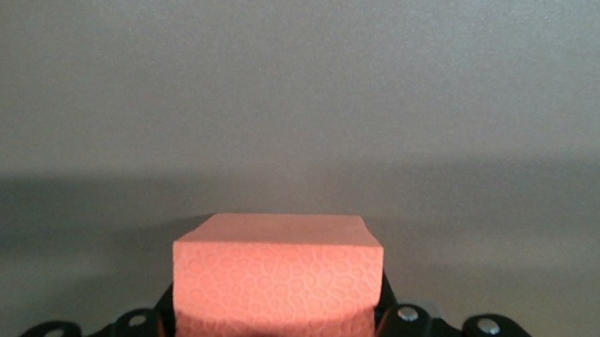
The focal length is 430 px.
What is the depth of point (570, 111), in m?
0.18
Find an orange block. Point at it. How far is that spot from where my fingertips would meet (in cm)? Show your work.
Where the fingertips would meet: pixel (284, 271), depth: about 16.4 cm
Orange block: pixel (277, 293), depth: about 11.8 cm
Ahead = object depth - fingertip depth = 11.8 - 16.4 = -4.6 cm
Right of the fingertips: about 0.1 cm
Down from the fingertips: about -1.0 cm
Total distance = sqrt(ahead^2 + right^2 + down^2) = sqrt((-4.6)^2 + 0.1^2 + (-1.0)^2) = 4.7 cm
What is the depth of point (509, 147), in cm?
18.3
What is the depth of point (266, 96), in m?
0.18
